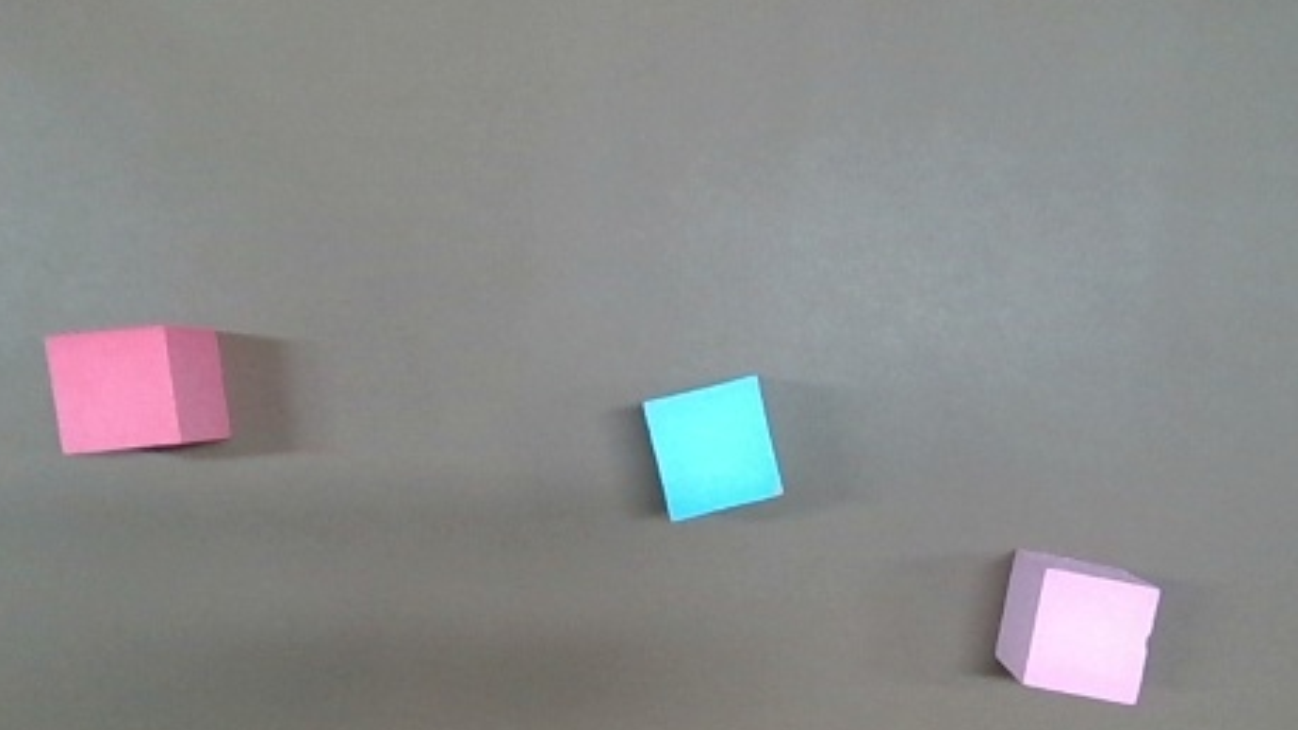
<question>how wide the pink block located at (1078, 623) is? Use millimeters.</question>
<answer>75</answer>
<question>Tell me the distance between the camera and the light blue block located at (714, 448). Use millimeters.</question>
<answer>539</answer>
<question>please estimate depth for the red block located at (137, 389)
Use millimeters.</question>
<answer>529</answer>
